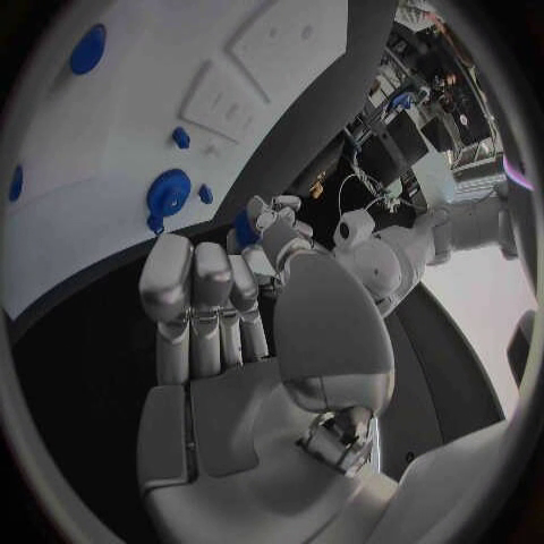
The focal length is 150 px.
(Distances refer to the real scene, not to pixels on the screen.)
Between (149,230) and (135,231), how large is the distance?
25 mm

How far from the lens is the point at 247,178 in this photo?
326 mm

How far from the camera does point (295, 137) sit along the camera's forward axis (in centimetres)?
31.2

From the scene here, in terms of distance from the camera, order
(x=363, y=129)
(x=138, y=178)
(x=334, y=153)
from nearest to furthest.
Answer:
(x=138, y=178) < (x=363, y=129) < (x=334, y=153)

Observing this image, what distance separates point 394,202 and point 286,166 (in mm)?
1828

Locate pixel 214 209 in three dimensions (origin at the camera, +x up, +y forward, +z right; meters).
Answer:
(0.108, 0.308, -0.113)

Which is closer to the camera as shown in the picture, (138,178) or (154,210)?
(138,178)

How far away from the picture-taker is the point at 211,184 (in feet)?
0.758

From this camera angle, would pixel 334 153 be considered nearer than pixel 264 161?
No

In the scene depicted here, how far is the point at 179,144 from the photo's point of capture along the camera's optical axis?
115 millimetres

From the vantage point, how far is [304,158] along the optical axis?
464 mm

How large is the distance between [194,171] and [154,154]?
0.070 meters

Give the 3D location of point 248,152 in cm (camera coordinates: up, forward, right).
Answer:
(16.7, 23.6, -3.3)

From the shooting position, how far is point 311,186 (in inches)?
59.84

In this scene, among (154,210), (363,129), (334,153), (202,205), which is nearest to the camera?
(154,210)

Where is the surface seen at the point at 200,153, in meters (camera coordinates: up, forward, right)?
(0.120, 0.160, -0.085)

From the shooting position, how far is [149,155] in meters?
0.106

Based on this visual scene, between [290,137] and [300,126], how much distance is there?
3.2 cm

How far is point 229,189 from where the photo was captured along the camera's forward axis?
0.304 meters

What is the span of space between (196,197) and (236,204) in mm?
174

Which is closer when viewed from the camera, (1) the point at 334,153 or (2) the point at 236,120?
(2) the point at 236,120

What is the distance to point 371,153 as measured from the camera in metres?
0.852

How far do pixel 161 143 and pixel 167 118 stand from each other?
0.022 metres
